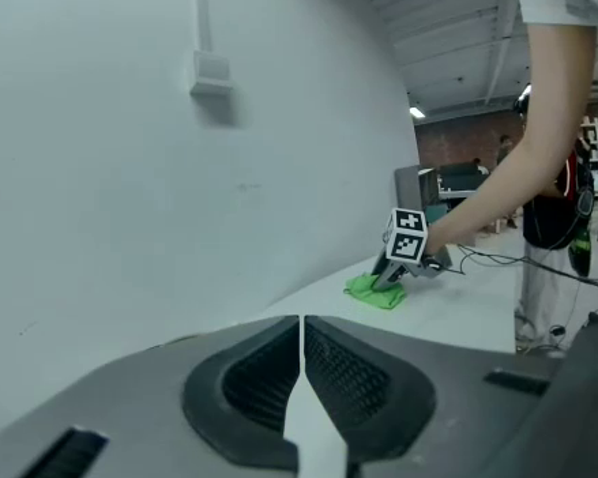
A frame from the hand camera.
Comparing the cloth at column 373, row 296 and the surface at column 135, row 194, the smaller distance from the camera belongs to the surface at column 135, row 194.
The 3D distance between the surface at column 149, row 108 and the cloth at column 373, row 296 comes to sixty-four centimetres.
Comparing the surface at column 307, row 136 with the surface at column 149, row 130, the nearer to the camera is the surface at column 149, row 130.
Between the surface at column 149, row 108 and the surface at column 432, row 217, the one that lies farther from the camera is the surface at column 432, row 217.
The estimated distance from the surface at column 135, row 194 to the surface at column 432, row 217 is one hundred sixty-one centimetres.
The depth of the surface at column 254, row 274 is fifty-one centimetres.
